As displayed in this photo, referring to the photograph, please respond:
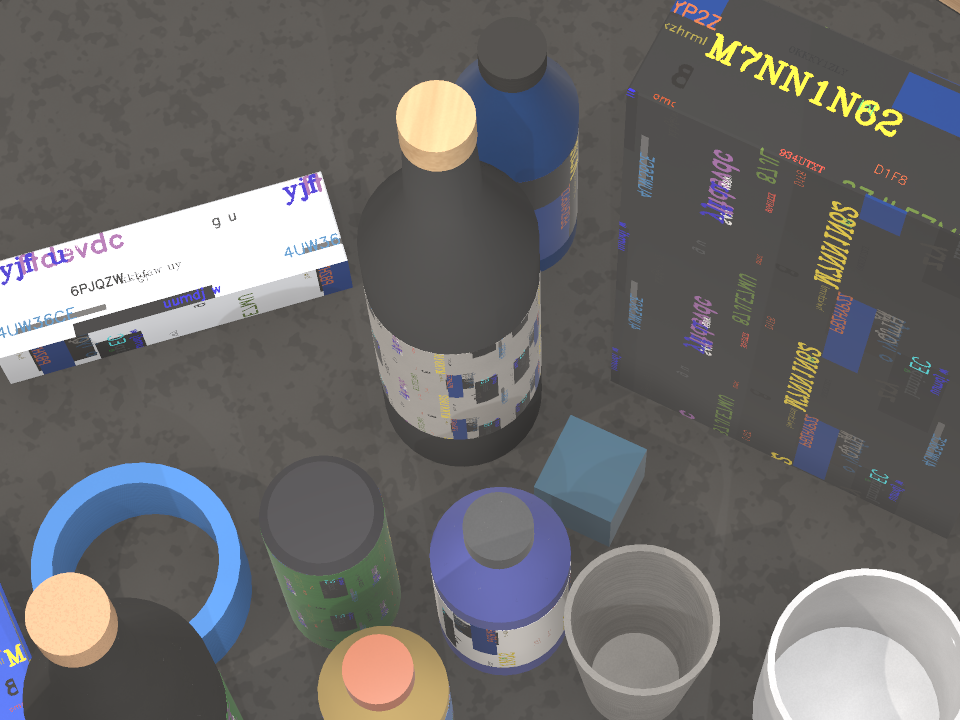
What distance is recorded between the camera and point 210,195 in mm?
1295

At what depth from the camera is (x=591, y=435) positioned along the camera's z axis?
3.946 ft

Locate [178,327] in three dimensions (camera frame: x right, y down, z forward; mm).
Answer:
(-146, -16, 1257)

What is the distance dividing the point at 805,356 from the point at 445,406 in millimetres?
165

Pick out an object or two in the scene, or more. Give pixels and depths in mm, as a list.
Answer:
- cup (640,630): 1202 mm
- cube (591,479): 1195 mm

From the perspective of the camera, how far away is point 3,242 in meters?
1.289

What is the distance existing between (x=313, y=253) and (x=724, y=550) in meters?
0.241

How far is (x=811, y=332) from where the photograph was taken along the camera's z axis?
108.1cm

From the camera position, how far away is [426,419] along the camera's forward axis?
118.6 centimetres

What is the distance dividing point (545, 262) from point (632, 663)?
203 millimetres

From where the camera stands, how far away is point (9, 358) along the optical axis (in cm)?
123.3

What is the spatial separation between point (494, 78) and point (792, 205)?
182 millimetres

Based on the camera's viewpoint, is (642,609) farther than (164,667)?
Yes

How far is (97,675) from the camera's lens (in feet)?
3.067

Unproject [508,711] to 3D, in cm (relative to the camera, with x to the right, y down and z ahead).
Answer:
(1.3, 16.2, 119.8)

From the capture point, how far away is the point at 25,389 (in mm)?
1261

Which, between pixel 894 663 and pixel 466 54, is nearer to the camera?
pixel 894 663

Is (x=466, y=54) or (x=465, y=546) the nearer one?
(x=465, y=546)
